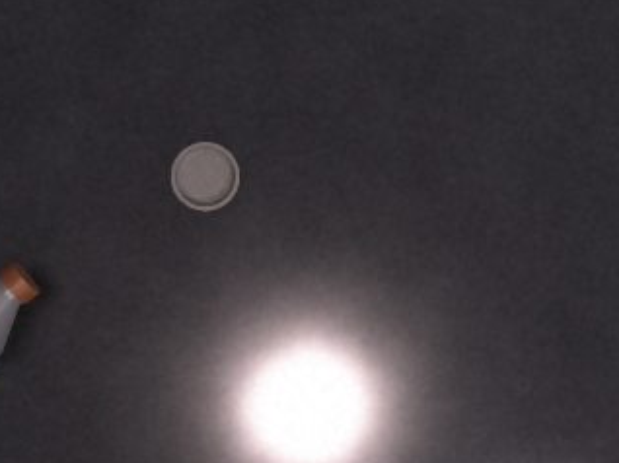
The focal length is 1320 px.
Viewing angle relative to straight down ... 5 degrees
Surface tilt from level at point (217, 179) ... 0 degrees
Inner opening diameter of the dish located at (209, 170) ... 4.6 cm
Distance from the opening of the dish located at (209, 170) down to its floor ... 0.8 cm
